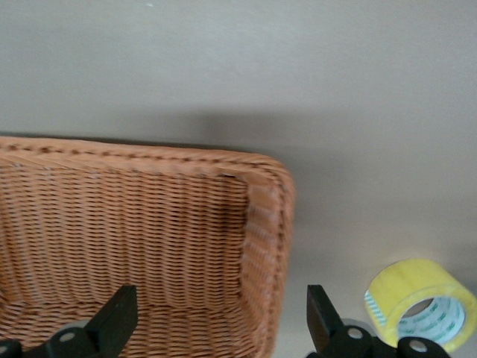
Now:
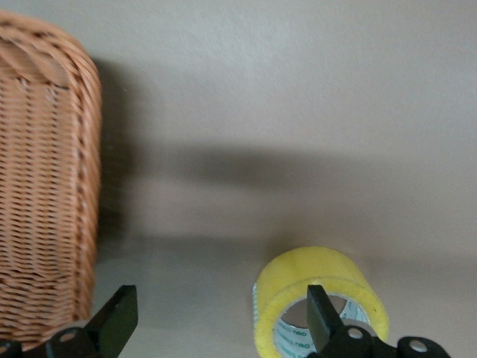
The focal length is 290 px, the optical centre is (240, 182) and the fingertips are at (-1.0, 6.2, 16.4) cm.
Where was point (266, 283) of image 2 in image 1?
[384, 292]
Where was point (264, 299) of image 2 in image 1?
[386, 305]
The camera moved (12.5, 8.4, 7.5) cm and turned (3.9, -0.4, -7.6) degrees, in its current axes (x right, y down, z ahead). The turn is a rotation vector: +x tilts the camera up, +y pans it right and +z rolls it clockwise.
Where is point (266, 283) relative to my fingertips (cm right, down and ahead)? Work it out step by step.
Same point in image 1: (384, 292)
Lens distortion: small
Without the rotation = (384, 292) rotated by (-3.9, 0.4, 7.6) degrees = (373, 335)
Disparity in x = 373 - 266 = 107 px
Pixels from centre = 373 - 240 = 133 px
Depth = (focal length · move right - pixels from centre · move ahead) / disparity = (290 · 12.5 - 133 · 7.5) / 107 = (3625 - 997.5) / 107 = 2627.5 / 107 = 24.6 cm
Right of the camera = (x - centre x) · depth / focal length = (266 - 240) · 24.6 / 290 = 2.2 cm
Down from the camera = (y - centre y) · depth / focal length = (283 - 182) · 24.6 / 290 = 8.6 cm
From the fingertips = (right, down, depth) - fingertips = (2.2, 8.6, 24.6) - (-1.0, 6.2, 16.4) = (3.2, 2.4, 8.2) cm
Between the fingers? no
